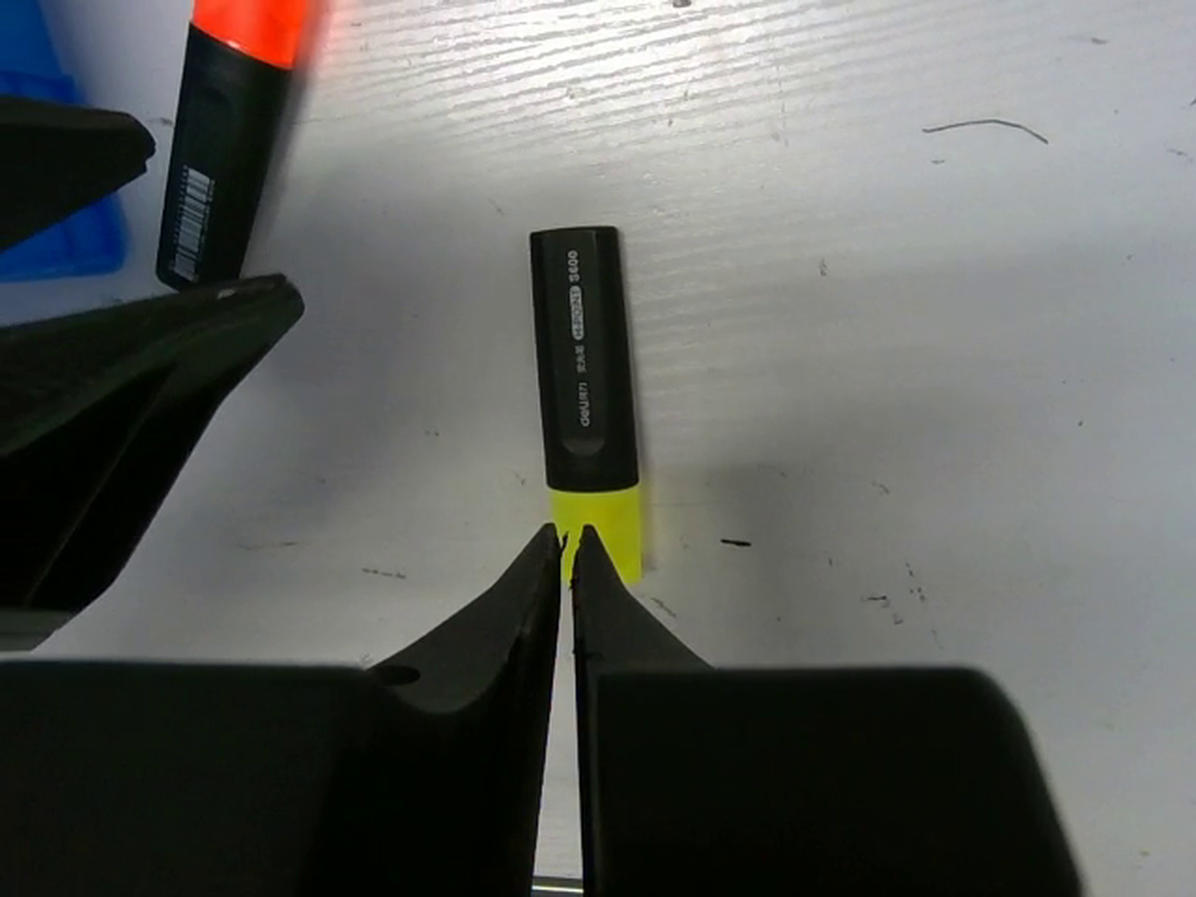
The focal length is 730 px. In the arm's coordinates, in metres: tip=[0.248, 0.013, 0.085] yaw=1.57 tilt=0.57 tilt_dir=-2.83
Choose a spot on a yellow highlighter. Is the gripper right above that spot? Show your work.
Yellow highlighter: pixel (585, 393)
Spot straight below the gripper: (619, 443)
Error right in the image ~ -0.010 m
Error up in the image ~ 0.014 m
Image right, in the arm's axes = (cos(yaw), sin(yaw)) = (cos(1.57), sin(1.57)) = (0.001, 1.000)
Image up, in the arm's axes = (-sin(yaw), cos(yaw)) = (-1.000, 0.001)
Move = error right * image right + error up * image up = -0.010 * (0.001, 1.000) + 0.014 * (-1.000, 0.001) = (-0.014, -0.010) m
Target = tip + move = (0.248, 0.013) + (-0.014, -0.010) = (0.234, 0.003) m
Distance to move = sqrt((-0.014)**2 + (-0.010)**2) = 0.017 m
Lined up (within 0.02 m)? 0.017 < 0.02, so yes
